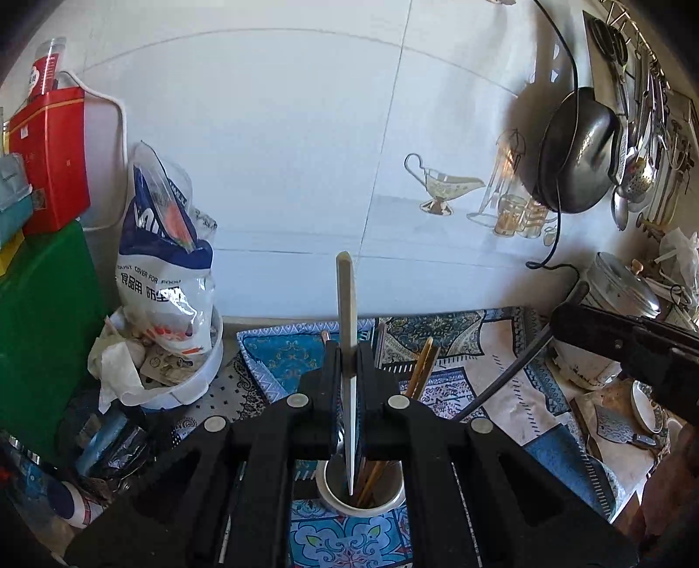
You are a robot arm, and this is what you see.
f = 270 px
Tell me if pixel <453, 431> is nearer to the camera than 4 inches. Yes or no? Yes
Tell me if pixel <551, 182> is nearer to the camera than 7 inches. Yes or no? No
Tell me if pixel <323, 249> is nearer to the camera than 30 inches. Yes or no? Yes
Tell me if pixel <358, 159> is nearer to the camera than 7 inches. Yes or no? No
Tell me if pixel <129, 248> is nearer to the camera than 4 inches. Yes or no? No
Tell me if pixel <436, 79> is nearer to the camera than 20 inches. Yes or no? Yes
